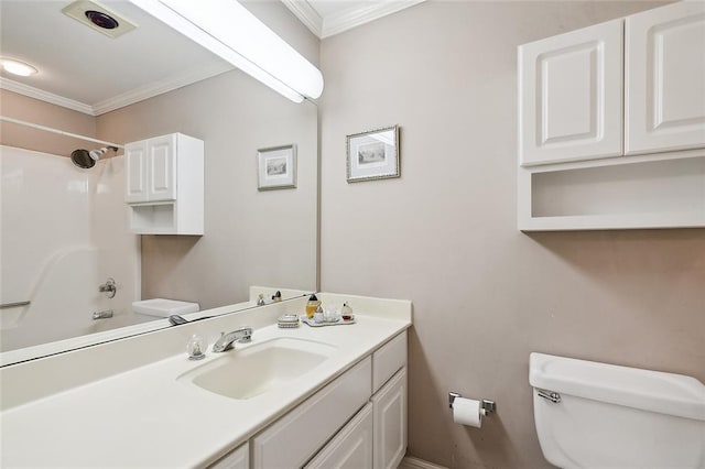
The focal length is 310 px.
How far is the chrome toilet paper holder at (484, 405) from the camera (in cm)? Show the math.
Edge pixels: (447, 399), (496, 409)
Actual size ~ 21.9 cm
Size in pixels = sqrt((496 - 447)**2 + (409 - 399)**2) = 50 px
Distance = focal length * actual size / size in pixels = 310 * 21.9 / 50 = 135.8 cm
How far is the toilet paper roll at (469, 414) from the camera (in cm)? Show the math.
Edge pixels: (452, 411), (483, 411)
Actual size ~ 13.2 cm
Size in pixels = 483 - 452 = 31 px
Distance = focal length * actual size / size in pixels = 310 * 13.2 / 31 = 132.0 cm
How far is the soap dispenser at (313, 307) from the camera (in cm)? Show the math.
Edge pixels: (316, 296), (306, 317)
Actual size ~ 11.9 cm
Size in pixels = sqrt((316 - 306)**2 + (317 - 296)**2) = 23 px
Distance = focal length * actual size / size in pixels = 310 * 11.9 / 23 = 160.4 cm
